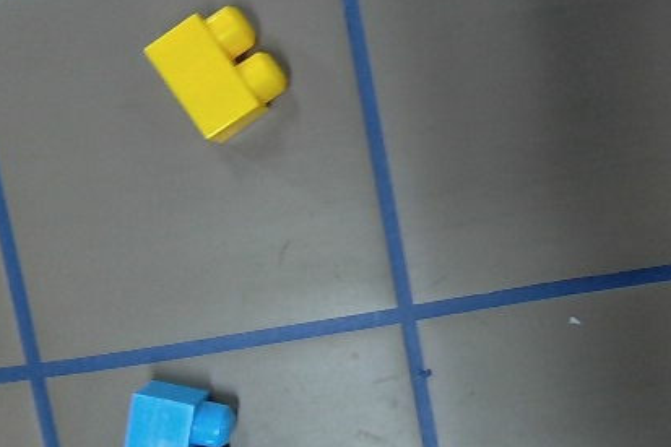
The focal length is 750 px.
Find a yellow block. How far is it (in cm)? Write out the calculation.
Position in the image: (226, 90)
Edges: (183, 20), (254, 119)
Apparent size = sqrt((254 - 183)**2 + (119 - 20)**2) = 122 px
True size ~ 6.7 cm
Distance = focal length * true size / apparent size = 750 * 6.7 / 122 = 41.2 cm
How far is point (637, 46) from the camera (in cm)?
46.0
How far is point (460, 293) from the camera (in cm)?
47.5
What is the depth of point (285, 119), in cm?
46.4
